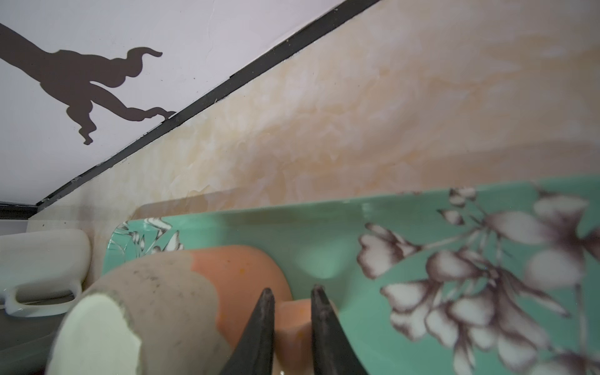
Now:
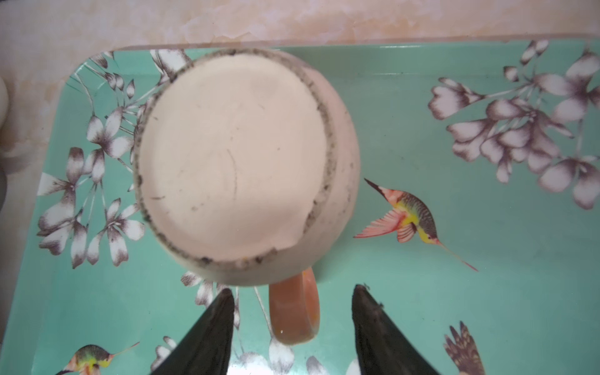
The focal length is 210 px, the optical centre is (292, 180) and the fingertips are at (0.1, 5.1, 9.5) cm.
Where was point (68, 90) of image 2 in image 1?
[107, 252]
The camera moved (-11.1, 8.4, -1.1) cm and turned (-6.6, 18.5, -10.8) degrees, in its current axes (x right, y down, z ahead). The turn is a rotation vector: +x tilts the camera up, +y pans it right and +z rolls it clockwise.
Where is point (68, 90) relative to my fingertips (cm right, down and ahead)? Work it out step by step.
Same point in image 1: (107, 252)
Lens distortion: small
Without the rotation = (107, 252) rotated by (6.6, -18.5, 10.8) degrees = (-75, 194)
Parallax in x = -75 - 68 = -143 px
Pixels from centre = -75 - 292 = -367 px
Depth = (focal length · move right - pixels from centre · move ahead) / parallax = (210 · (-11.1) - (-367) · (-1.1)) / (-143) = (-2331 - 403.7) / (-143) = -2734.7 / (-143) = 19.1 cm
Right of the camera ≈ -20.4 cm
Down from the camera ≈ -7.6 cm
From the fingertips = (right, down, depth) - fingertips = (-20.4, -7.6, 19.1) - (0.1, 5.1, 9.5) = (-20.5, -12.7, 9.6) cm
Between the fingers? no
